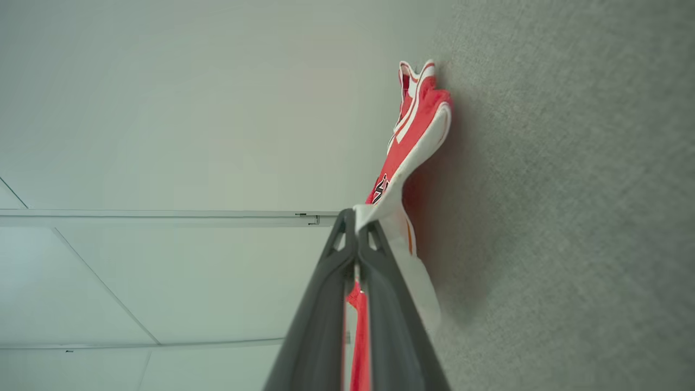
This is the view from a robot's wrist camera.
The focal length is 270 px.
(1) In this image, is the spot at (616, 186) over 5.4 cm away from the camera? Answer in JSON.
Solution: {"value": true}
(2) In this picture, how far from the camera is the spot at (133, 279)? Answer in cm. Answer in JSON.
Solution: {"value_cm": 82.0}
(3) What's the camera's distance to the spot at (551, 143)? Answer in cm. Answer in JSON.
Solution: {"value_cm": 11.8}
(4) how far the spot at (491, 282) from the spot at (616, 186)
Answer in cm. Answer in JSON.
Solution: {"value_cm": 8.0}
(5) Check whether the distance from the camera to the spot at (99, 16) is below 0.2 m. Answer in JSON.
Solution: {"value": false}
